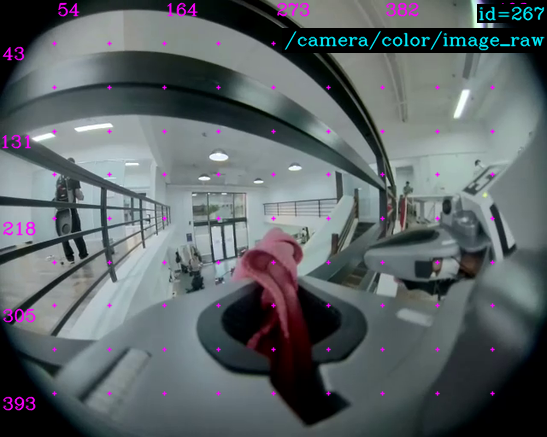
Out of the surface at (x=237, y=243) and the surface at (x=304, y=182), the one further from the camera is the surface at (x=237, y=243).
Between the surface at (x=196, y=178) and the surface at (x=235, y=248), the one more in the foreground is the surface at (x=196, y=178).
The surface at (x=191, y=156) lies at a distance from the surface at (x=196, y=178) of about 7 ft.
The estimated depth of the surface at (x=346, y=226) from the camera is 12 ft.
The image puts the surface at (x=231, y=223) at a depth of 25 ft.
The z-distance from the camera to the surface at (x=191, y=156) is 14 ft.
